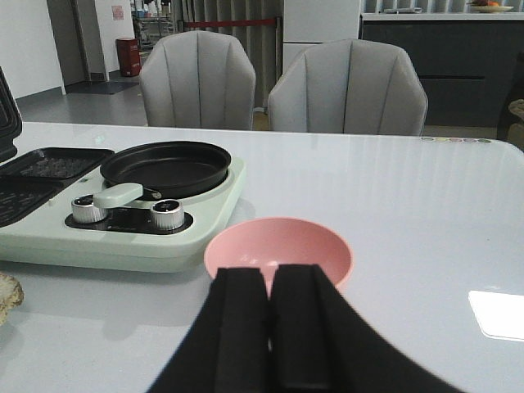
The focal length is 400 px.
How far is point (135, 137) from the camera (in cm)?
88.6
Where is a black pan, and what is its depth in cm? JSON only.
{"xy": [175, 169], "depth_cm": 55.7}
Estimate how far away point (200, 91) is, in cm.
181.6
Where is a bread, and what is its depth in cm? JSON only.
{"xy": [11, 294], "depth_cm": 34.7}
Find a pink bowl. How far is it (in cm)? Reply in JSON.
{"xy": [263, 243], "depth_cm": 41.3}
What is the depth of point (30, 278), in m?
0.43
